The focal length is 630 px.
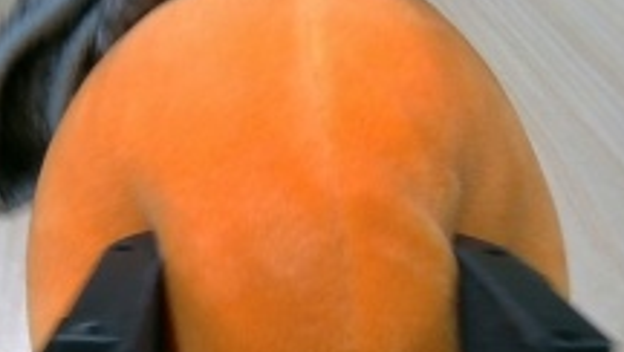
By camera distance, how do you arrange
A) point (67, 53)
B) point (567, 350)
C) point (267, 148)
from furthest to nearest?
point (67, 53), point (267, 148), point (567, 350)

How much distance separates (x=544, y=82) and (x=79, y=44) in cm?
21.4

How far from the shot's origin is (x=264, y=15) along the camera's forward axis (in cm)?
10.0

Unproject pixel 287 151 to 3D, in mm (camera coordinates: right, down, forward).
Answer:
(-4, -3, 89)

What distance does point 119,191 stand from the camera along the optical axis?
9.5cm

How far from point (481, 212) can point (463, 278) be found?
2.0 centimetres

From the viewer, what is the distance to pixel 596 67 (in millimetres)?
305

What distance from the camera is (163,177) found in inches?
3.57

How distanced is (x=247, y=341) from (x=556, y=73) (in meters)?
0.257

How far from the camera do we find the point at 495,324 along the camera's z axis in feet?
0.260

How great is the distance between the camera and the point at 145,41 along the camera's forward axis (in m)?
0.106

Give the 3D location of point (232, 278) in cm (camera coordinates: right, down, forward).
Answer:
(-1.1, 1.4, 8.2)

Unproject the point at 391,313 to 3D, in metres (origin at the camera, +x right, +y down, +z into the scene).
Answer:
(0.010, 0.018, 0.083)

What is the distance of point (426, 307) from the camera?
8.5 centimetres

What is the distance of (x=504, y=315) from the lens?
0.254 feet

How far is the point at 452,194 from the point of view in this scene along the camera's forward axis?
3.82 inches

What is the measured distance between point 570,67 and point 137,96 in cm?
25.2

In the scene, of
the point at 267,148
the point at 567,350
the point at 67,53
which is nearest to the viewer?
the point at 567,350

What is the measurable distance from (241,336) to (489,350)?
0.031 m

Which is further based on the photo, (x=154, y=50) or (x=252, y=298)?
(x=154, y=50)

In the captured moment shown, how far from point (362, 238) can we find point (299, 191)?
0.035 ft

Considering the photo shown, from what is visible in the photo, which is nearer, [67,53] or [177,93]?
[177,93]

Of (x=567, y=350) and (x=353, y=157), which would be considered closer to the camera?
(x=567, y=350)
